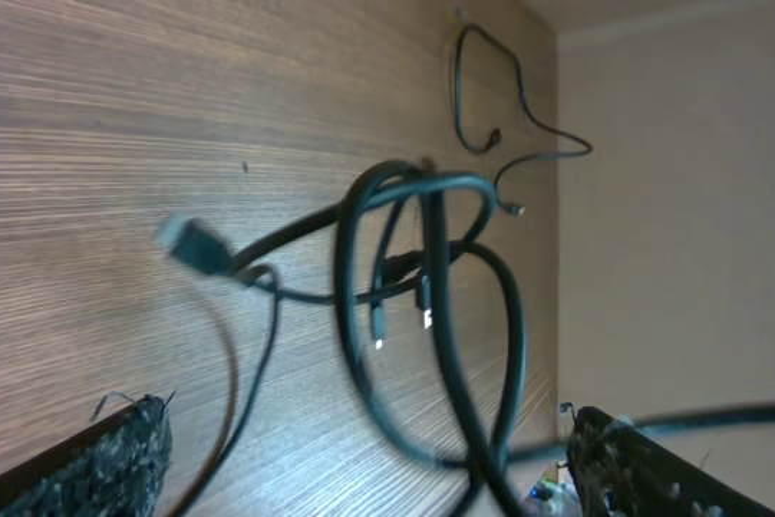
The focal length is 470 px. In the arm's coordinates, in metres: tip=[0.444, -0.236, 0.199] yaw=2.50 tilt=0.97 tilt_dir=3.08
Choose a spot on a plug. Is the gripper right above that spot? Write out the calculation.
Plug: pixel (190, 241)
Where the gripper would land: (45, 326)
Offset right in the image ≈ 0.076 m
Offset up in the image ≈ 0.047 m
Image right, in the arm's axes = (cos(yaw), sin(yaw)) = (cos(2.50), sin(2.50)) = (-0.801, 0.598)
Image up, in the arm's axes = (-sin(yaw), cos(yaw)) = (-0.598, -0.801)
Move = offset right × image right + offset up × image up = 0.076 × (-0.801, 0.598) + 0.047 × (-0.598, -0.801) = (-0.089, 0.008) m
New position = tip + move = (0.444, -0.236) + (-0.089, 0.008) = (0.355, -0.228) m
Length of the move = √((-0.089)² + 0.008²) = 0.089 m
Lined up (within 0.02 m)? 0.089 ≥ 0.02, so no
